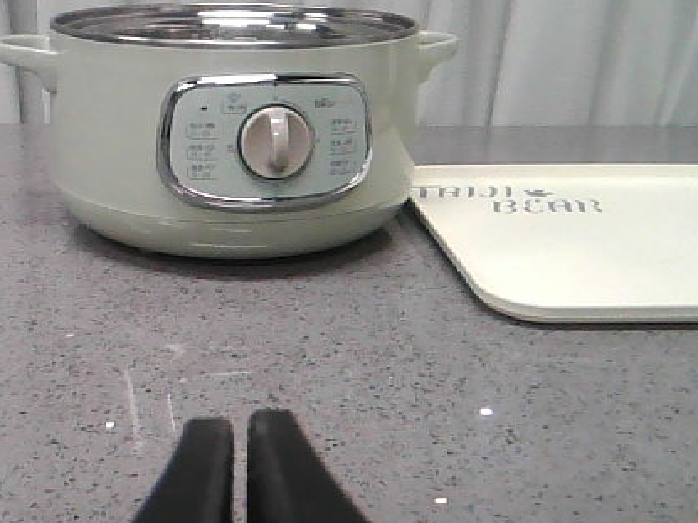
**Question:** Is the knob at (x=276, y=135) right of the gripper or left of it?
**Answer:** right

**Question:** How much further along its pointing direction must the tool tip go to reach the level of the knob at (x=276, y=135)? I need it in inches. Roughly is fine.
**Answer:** about 13 inches

